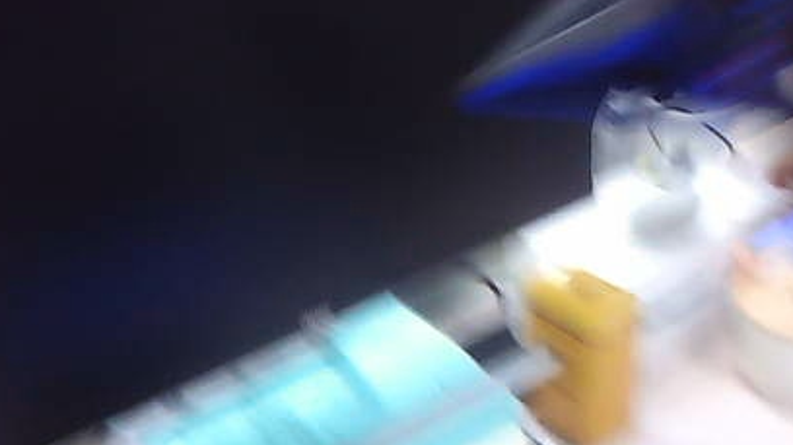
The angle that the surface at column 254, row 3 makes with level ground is 86 deg.
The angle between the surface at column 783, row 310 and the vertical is 88 deg.
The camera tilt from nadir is 60 deg.
